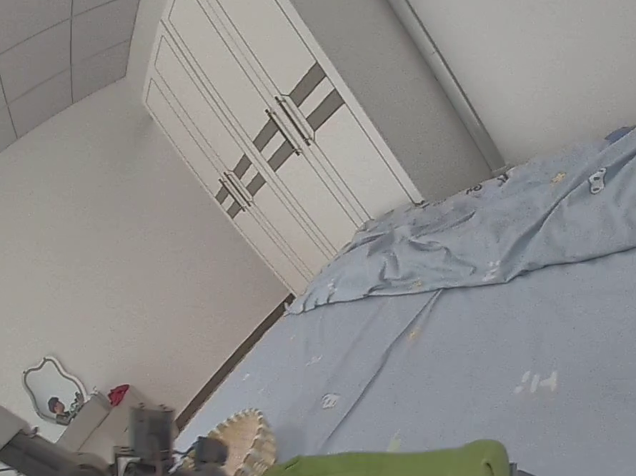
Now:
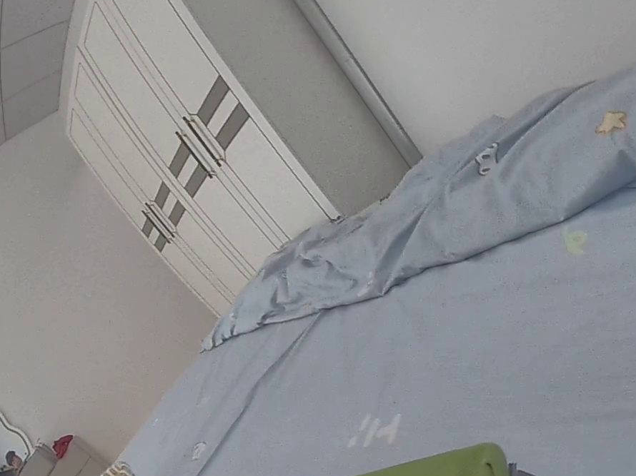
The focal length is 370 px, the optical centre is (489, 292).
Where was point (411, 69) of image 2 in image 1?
[493, 65]
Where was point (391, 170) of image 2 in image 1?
[465, 157]
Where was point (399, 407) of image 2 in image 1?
[553, 367]
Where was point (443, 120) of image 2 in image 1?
[518, 114]
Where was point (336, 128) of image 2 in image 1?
[420, 116]
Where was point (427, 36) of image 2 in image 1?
[510, 35]
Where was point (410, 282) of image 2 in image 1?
[533, 275]
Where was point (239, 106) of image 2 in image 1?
[334, 92]
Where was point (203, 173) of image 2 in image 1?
[289, 149]
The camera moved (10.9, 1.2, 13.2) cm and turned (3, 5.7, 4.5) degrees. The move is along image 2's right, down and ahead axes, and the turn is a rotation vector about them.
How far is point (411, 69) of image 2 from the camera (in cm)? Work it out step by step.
In image 1: (493, 65)
Lens distortion: too large to triangulate
Depth by eye ≈ 130.0 cm
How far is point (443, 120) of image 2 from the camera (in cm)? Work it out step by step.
In image 1: (518, 114)
Lens distortion: too large to triangulate
Depth by eye ≈ 141.6 cm
